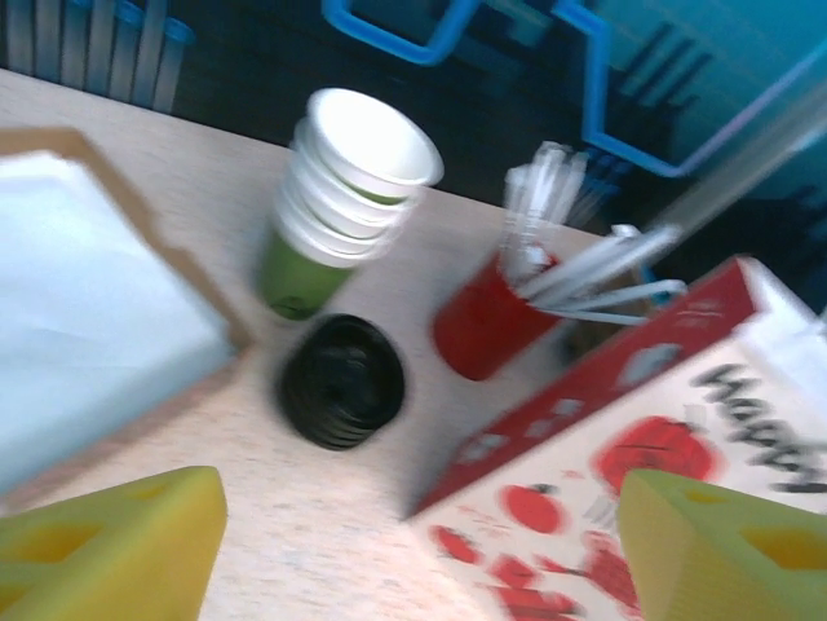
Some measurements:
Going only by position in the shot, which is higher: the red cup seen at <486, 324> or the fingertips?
The red cup seen at <486, 324>.
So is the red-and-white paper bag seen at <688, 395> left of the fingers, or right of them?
Right.
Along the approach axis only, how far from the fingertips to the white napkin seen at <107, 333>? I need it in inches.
~8.1 inches.
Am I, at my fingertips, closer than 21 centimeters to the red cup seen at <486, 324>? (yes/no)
No.
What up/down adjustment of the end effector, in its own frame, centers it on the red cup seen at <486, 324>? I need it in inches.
Down: 5.5 inches.
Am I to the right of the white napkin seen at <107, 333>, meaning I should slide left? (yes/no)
Yes.
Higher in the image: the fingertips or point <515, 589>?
The fingertips.
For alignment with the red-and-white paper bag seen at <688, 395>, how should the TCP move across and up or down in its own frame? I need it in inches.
Right: 4.7 inches, down: 2.4 inches.
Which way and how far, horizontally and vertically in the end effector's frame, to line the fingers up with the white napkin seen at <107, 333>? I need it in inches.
Left: 7.9 inches, down: 3.3 inches.
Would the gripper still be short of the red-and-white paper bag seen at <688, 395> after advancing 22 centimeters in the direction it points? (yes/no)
No.
